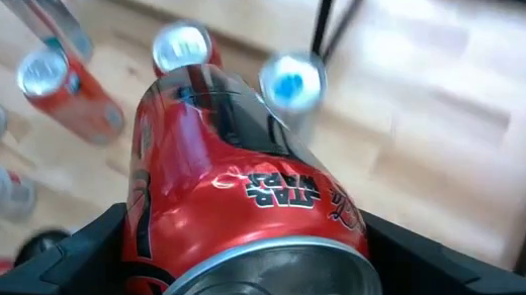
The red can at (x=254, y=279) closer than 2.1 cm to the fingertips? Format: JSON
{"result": false}

